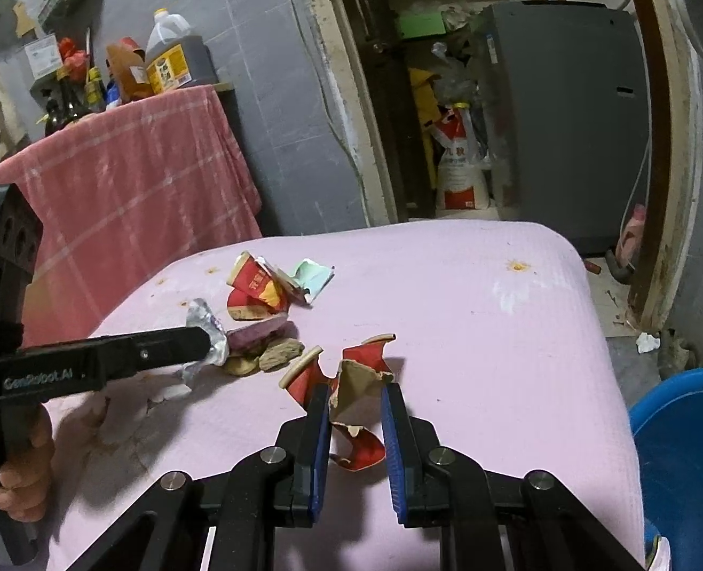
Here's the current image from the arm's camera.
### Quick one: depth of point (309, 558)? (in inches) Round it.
3in

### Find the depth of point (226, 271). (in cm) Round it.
31cm

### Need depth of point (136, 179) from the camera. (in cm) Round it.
38cm

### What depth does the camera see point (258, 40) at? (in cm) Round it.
50cm

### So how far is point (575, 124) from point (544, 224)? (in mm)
349mm

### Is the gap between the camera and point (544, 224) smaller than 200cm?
yes

